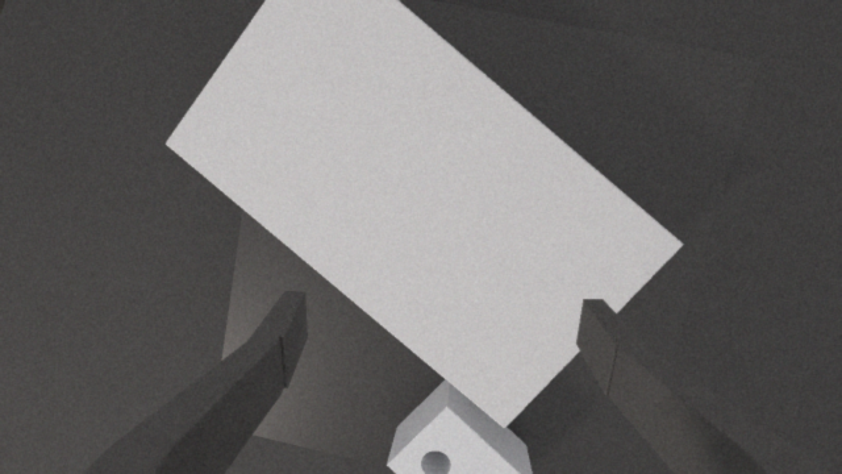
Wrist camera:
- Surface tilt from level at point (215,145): 0°
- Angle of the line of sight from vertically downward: 10°
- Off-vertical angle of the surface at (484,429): 0°
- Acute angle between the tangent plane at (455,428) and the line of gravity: 90°
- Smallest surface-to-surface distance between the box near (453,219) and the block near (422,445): 0.016 m
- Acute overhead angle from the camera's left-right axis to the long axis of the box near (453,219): 40°
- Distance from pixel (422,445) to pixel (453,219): 0.141 m
